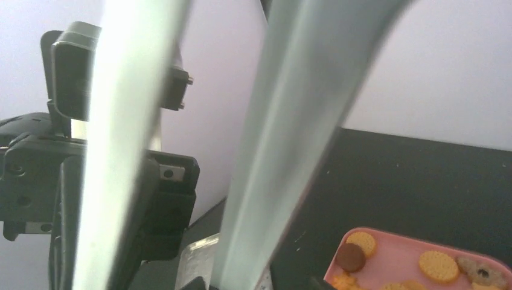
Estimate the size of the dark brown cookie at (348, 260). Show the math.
True span ~ 4.3 cm
Endpoints: (344, 270), (357, 245)
Span in pixels = sqrt((357 - 344)**2 + (270 - 245)**2) = 28 px
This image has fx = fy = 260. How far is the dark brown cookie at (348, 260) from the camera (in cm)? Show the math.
Distance from the camera = focal length * true span / span in pixels = 260 * 4.3 / 28 = 39.9 cm
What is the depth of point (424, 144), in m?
0.603
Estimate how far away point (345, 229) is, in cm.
48.5
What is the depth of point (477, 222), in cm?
40.5
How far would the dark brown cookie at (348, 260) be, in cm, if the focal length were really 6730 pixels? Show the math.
Distance from the camera = focal length * true span / span in pixels = 6730 * 4.3 / 28 = 1033.5 cm
